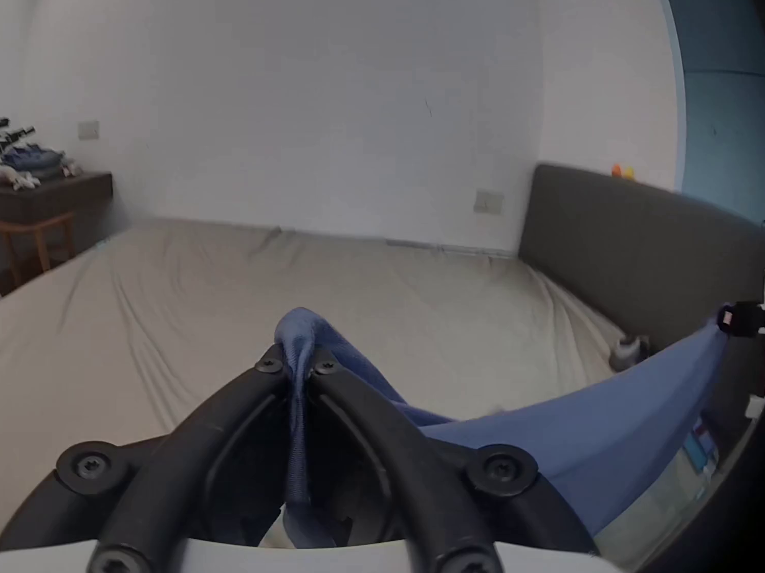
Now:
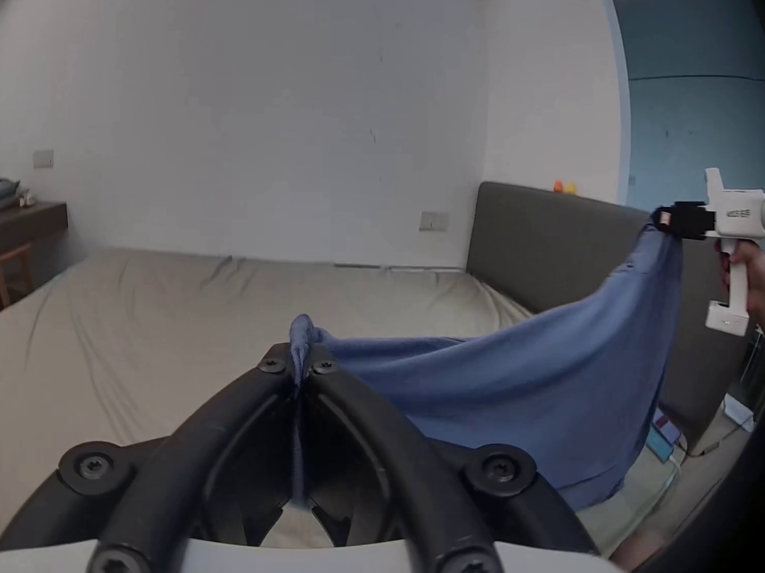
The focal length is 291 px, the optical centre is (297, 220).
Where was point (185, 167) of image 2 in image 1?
[235, 138]
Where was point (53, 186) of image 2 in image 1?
[99, 156]
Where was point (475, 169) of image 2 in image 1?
[529, 150]
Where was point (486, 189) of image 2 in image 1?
[542, 171]
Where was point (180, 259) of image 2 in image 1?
[227, 231]
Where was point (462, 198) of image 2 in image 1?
[518, 179]
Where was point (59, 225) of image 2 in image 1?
[104, 194]
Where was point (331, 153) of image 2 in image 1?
[386, 126]
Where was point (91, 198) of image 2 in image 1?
[138, 168]
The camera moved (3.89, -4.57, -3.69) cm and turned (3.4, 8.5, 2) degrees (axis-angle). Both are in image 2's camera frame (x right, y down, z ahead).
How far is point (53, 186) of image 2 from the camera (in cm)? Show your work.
In image 1: (99, 156)
Lens distortion: too large to triangulate
Estimated depth ≈ 126.2 cm
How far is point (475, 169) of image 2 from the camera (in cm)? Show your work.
In image 1: (529, 150)
Lens distortion: too large to triangulate
Estimated depth ≈ 138.1 cm
